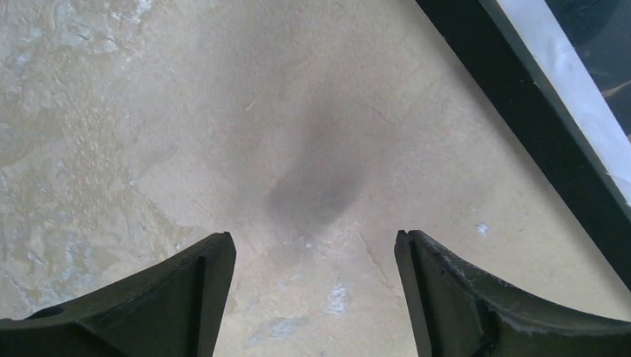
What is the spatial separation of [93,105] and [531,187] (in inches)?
8.16

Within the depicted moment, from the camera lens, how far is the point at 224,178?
18.0 cm

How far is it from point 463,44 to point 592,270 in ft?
0.49

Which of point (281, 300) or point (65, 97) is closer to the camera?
point (65, 97)

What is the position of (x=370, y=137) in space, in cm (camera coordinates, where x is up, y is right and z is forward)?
(1.9, 2.6, 17.1)

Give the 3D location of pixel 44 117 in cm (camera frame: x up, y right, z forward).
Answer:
(2.7, -11.8, 16.9)

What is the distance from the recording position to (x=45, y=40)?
0.515ft

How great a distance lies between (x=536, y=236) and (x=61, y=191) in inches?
9.38

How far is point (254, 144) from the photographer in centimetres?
17.3

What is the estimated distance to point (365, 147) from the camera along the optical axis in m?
0.17

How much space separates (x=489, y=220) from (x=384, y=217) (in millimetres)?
55

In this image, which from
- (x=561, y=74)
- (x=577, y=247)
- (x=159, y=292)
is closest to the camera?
(x=159, y=292)

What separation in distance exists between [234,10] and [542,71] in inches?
5.27

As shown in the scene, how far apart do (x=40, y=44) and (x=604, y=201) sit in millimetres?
269

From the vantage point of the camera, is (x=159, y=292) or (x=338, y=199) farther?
(x=338, y=199)

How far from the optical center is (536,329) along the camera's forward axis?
5.5 centimetres

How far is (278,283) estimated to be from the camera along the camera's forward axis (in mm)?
203

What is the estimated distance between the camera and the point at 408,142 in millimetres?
172

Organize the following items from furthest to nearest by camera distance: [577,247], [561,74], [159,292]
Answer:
[577,247]
[561,74]
[159,292]

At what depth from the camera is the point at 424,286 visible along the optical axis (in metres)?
0.13

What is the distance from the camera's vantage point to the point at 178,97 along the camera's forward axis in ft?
0.54

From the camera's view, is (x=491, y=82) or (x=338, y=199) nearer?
(x=491, y=82)

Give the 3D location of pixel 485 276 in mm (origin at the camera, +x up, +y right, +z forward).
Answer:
(-25, 44, 94)
